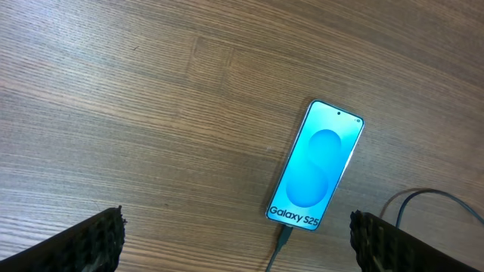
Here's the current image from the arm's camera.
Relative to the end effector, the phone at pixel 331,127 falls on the right.
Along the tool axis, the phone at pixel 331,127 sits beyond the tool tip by 18 centimetres.
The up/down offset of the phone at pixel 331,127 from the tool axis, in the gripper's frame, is 4 centimetres down.
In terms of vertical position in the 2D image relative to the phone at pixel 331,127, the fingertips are further down.
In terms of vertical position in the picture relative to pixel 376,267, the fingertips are further up.
